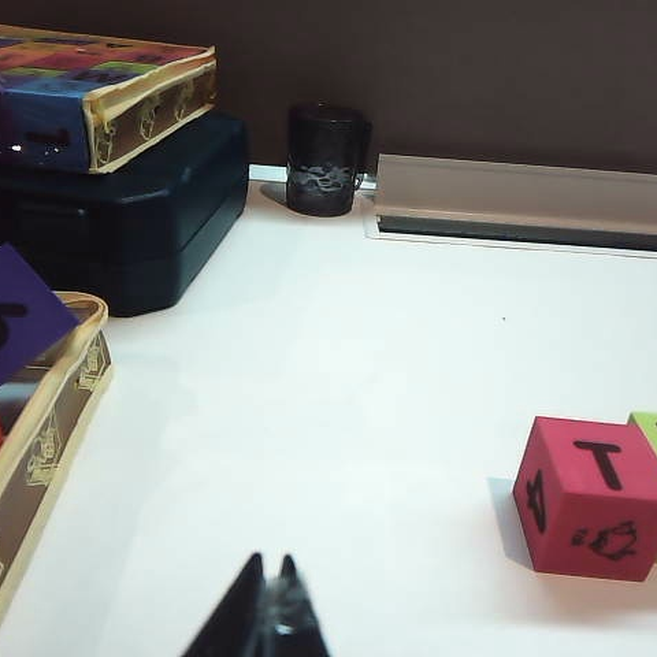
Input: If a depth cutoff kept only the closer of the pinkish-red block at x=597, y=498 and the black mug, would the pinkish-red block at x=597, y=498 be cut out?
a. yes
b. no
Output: b
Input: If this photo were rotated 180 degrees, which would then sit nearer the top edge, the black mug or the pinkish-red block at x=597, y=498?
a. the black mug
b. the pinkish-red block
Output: b
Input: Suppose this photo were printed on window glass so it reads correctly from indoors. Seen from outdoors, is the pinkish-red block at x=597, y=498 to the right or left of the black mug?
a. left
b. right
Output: a
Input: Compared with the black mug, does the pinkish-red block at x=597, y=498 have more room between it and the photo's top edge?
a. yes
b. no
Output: a
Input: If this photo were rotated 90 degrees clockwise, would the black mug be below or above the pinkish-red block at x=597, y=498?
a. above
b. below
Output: a
